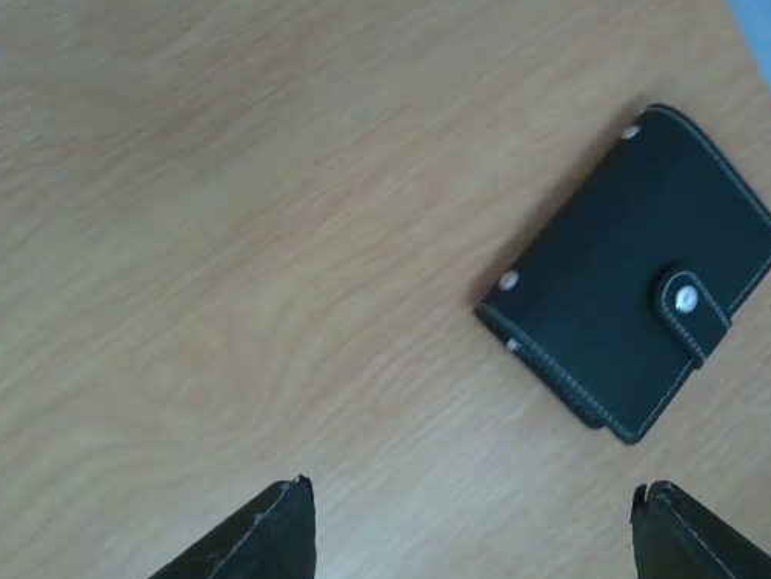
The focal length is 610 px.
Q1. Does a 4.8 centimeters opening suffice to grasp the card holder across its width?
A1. No.

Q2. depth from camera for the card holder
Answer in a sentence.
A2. The camera sees the card holder at a depth of 21.5 centimeters.

